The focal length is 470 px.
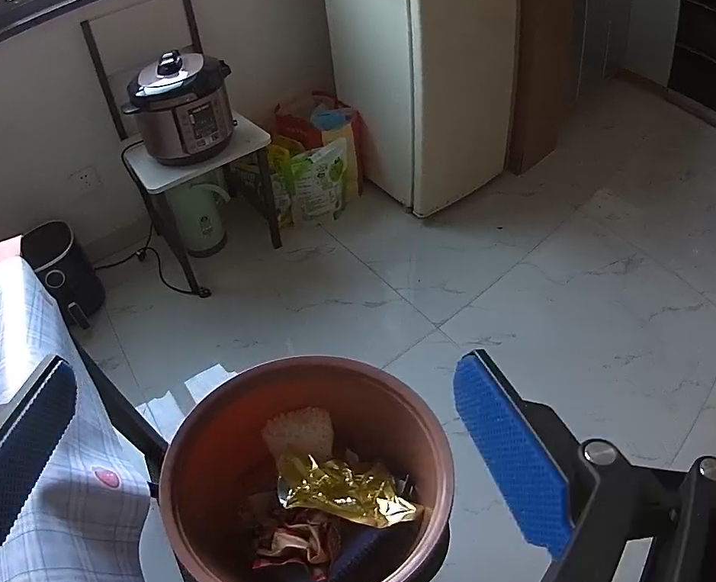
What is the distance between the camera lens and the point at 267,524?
1.508ft

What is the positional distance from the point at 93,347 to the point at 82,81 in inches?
33.58

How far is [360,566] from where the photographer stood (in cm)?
43.1

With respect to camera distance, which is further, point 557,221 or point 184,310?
point 557,221

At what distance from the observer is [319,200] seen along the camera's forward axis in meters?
1.599

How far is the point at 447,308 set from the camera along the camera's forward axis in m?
1.398

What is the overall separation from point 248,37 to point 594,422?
161.9 centimetres

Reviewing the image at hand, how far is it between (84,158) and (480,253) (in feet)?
4.464

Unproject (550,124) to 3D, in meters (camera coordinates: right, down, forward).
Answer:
(0.828, -0.645, 1.757)

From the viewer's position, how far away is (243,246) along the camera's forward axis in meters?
1.599

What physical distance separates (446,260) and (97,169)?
1.214 meters

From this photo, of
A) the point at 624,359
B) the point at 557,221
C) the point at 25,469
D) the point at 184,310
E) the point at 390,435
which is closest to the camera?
the point at 25,469

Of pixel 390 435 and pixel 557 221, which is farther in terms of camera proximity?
pixel 557 221

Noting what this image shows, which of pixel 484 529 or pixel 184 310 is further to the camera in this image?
pixel 184 310

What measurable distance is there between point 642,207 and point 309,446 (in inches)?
68.93

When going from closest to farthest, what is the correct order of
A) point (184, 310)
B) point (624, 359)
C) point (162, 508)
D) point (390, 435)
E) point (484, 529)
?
point (162, 508)
point (390, 435)
point (484, 529)
point (624, 359)
point (184, 310)

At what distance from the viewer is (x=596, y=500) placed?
0.067 m

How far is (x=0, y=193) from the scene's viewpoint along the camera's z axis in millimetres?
1170

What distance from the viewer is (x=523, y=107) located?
5.222 ft

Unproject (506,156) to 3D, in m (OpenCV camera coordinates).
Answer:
(0.616, -0.512, 1.777)

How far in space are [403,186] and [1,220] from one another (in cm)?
140.2

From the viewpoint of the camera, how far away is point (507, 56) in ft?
4.572

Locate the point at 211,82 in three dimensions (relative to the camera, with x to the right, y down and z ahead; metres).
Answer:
(-0.367, -0.535, 1.083)
